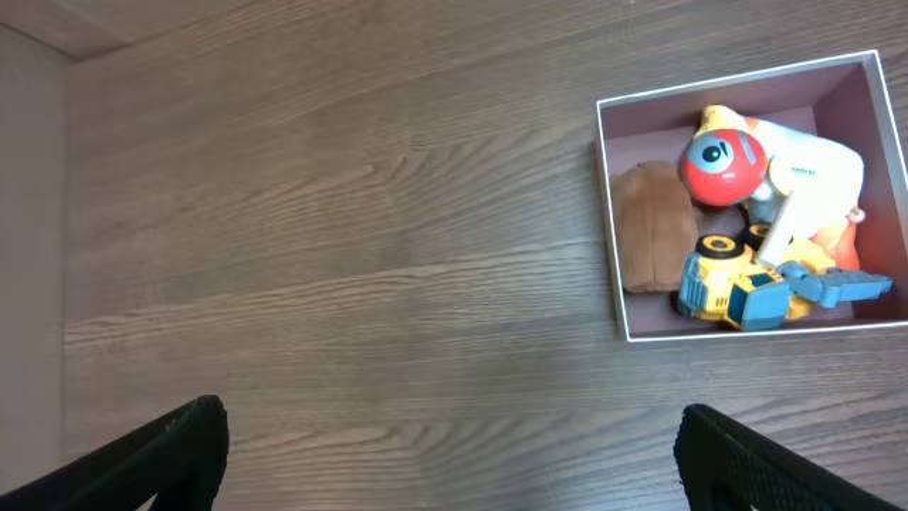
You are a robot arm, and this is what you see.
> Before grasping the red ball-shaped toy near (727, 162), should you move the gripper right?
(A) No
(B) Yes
(B)
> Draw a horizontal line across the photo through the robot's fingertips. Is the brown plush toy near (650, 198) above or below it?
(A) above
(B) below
(A)
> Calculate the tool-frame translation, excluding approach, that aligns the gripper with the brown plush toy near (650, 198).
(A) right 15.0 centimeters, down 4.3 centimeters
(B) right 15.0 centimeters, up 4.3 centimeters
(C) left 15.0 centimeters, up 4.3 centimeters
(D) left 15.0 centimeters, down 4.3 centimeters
(A)
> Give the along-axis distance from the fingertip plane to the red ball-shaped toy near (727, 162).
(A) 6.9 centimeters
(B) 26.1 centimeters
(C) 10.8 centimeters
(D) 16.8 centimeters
(B)
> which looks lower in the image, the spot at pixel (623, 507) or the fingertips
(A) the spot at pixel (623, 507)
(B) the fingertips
(A)
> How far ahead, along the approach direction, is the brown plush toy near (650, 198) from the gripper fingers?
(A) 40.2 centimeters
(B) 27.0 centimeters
(B)
